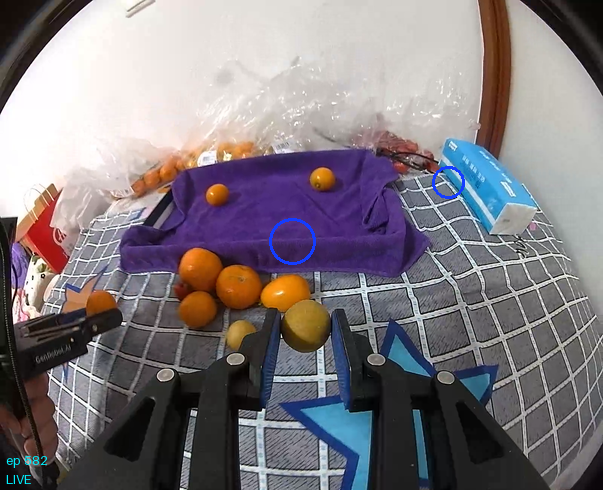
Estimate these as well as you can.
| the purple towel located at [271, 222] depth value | 280 millimeters |
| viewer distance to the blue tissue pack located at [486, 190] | 214 millimeters |
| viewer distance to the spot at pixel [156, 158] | 389 millimeters |
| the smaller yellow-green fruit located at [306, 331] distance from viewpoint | 102 millimeters |
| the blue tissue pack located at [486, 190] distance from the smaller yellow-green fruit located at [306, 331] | 274 millimeters |
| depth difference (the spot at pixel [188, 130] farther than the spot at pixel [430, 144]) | 84 millimeters |
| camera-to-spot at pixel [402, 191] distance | 302 millimeters |
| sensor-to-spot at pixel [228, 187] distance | 357 millimeters |
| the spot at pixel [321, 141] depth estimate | 367 millimeters |
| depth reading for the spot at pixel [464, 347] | 145 millimeters |
